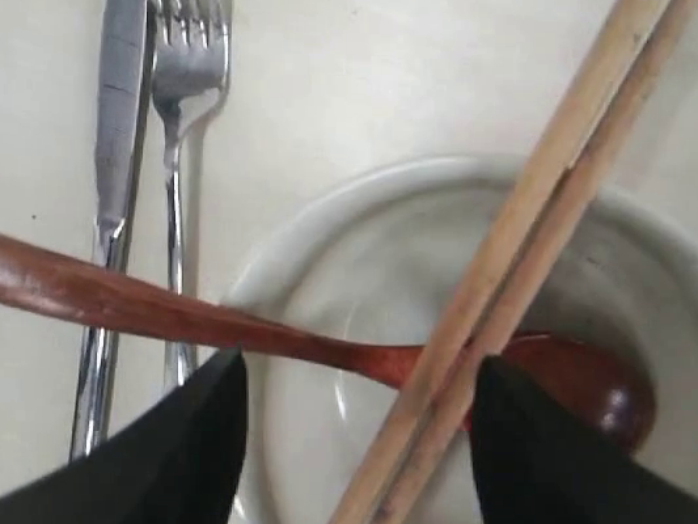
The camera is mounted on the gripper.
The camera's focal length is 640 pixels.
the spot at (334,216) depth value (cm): 14.4
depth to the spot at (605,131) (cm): 11.7
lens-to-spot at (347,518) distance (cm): 15.1
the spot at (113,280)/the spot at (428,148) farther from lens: spot at (428,148)
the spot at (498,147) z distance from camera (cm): 18.1
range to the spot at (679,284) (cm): 13.2
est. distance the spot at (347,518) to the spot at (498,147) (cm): 10.4
